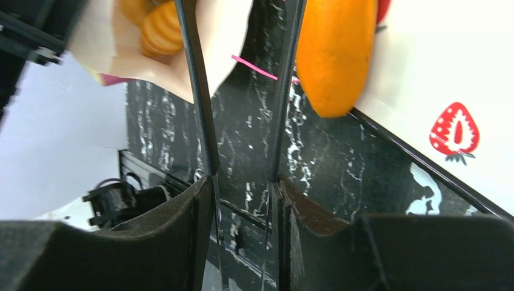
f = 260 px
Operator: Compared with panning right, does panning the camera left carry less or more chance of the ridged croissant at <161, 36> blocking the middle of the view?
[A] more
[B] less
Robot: [A] more
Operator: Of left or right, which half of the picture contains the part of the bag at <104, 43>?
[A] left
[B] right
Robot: [A] left
